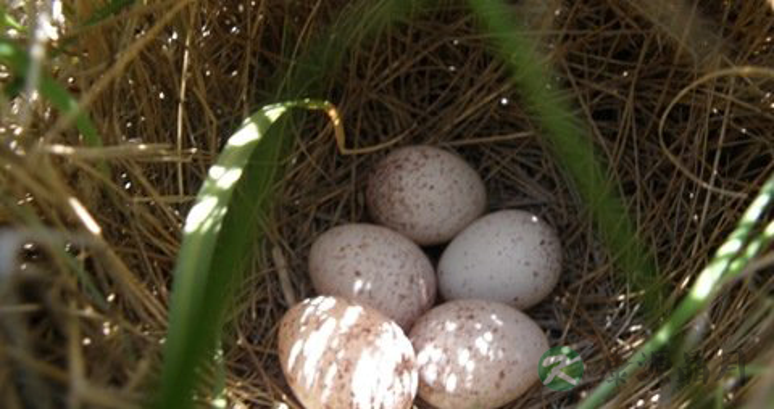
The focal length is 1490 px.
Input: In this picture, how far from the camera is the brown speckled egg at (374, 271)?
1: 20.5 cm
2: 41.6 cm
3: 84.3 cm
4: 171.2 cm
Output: 2
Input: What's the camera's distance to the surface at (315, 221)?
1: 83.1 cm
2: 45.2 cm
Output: 2
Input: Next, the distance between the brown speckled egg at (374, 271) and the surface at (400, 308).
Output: 1.3 cm
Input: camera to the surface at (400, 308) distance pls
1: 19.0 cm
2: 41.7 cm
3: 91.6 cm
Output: 2
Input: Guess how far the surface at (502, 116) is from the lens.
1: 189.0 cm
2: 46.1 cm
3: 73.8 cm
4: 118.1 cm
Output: 2
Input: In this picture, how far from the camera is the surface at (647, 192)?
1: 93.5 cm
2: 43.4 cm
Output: 2
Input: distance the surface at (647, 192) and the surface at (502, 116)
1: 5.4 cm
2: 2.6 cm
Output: 1
